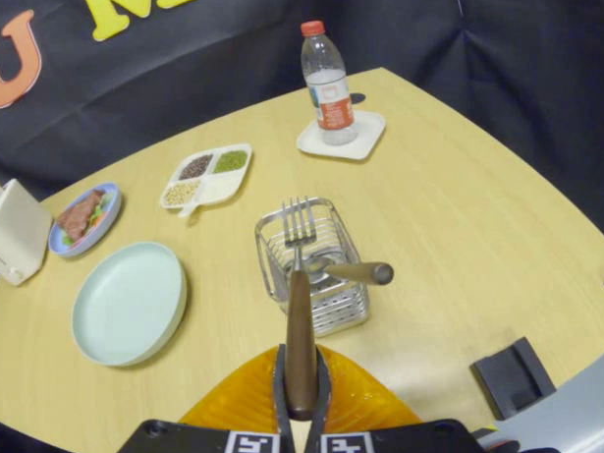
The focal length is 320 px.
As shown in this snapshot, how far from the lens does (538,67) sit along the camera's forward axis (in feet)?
1.758

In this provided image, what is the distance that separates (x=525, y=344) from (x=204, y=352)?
306 millimetres

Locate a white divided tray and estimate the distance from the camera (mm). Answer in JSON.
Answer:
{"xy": [206, 177], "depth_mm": 512}

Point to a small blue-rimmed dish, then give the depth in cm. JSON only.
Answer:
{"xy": [86, 219], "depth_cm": 53.7}

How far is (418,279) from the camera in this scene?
0.982ft

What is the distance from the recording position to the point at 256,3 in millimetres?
628

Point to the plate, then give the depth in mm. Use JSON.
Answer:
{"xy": [129, 304], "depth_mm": 371}

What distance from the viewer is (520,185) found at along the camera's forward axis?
13.30 inches

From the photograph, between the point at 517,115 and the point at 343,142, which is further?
the point at 517,115

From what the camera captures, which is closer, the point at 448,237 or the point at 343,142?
the point at 448,237

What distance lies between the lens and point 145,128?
80.3 cm

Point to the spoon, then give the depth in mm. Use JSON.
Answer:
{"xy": [352, 271], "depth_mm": 171}

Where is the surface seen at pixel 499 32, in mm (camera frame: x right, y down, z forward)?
(547, -607, 577)

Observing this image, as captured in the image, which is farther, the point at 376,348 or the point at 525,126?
the point at 525,126

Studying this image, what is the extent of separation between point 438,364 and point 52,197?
41.44 inches

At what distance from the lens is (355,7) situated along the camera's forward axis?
2.203ft

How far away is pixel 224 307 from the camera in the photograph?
33.9 cm

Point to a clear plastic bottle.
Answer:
(328, 85)

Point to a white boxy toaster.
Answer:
(10,232)

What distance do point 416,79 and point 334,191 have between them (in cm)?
70.4

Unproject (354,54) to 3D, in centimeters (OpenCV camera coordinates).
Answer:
(14.9, -56.9, 78.0)

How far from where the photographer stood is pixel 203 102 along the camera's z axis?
804mm

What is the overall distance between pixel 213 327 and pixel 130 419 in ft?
0.574
